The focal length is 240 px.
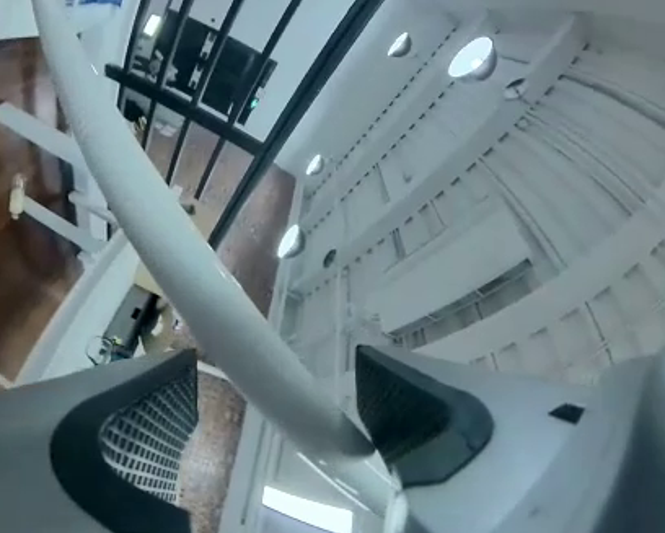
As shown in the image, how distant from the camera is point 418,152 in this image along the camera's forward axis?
3.663m

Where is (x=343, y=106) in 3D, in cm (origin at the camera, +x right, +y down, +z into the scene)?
(39.3, -379.8, 520.4)

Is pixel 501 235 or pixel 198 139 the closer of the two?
pixel 501 235

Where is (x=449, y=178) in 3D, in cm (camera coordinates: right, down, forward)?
(143.1, -100.4, 279.0)

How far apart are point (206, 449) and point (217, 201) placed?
4384 millimetres

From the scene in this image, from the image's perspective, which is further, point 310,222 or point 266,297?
point 310,222

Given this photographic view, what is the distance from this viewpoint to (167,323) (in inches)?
24.18

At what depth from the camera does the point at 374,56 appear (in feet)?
14.084

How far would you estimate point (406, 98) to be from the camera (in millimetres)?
4616

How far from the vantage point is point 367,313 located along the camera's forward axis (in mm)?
2730

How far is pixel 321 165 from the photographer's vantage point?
525.9cm

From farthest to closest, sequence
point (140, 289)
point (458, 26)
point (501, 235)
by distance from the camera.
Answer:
1. point (458, 26)
2. point (501, 235)
3. point (140, 289)

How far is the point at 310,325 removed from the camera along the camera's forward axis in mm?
3769

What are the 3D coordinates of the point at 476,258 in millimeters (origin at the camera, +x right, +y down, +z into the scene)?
(1163, -38, 1926)

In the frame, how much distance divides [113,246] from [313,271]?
12.642ft

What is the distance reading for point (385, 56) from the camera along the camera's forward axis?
14.069 feet

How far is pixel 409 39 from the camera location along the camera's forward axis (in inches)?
124.33

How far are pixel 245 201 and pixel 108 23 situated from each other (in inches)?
40.38

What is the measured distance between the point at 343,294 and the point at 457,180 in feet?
7.269

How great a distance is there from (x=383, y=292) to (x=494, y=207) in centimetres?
132.5

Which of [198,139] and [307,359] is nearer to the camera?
[307,359]

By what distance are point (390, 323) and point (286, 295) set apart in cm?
255.6

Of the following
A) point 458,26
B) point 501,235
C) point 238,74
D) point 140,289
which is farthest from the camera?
point 238,74
